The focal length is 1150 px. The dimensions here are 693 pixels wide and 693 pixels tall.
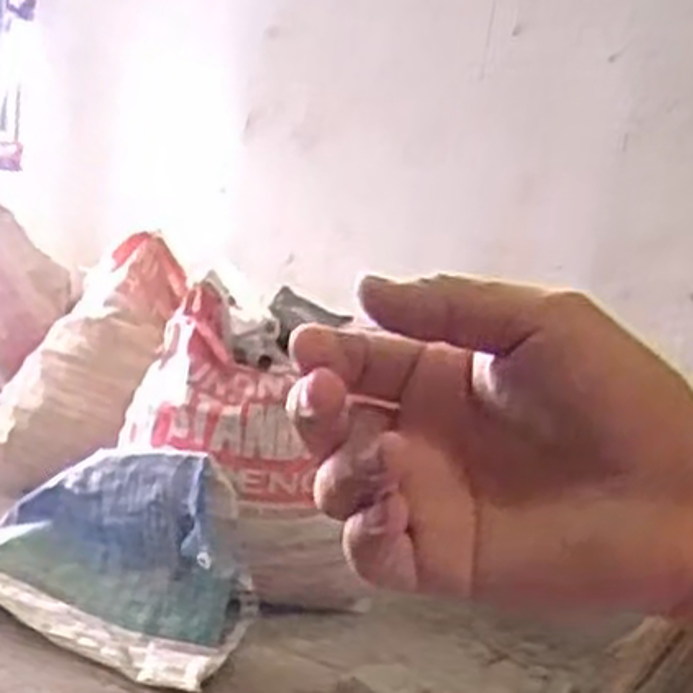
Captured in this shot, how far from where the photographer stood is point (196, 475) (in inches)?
49.41

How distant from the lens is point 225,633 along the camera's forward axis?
129.8cm

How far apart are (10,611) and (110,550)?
133 mm

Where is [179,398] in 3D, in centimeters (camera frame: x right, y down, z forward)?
(-19.0, 5.9, 129.6)

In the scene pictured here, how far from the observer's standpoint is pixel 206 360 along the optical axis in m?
1.305

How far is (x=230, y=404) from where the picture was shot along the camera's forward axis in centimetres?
127.4

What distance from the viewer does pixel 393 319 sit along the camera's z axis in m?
0.359

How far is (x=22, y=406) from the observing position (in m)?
1.590

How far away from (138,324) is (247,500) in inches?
16.54

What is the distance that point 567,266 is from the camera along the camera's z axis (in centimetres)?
140.1

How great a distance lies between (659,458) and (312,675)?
1.040 meters

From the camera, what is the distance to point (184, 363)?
132.8 cm

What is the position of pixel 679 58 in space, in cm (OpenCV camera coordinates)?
(34.6, -30.6, 131.5)

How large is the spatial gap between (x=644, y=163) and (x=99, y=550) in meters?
0.734

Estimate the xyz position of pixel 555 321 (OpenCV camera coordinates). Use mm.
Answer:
(59, -7, 347)

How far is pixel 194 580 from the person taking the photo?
1.279 metres
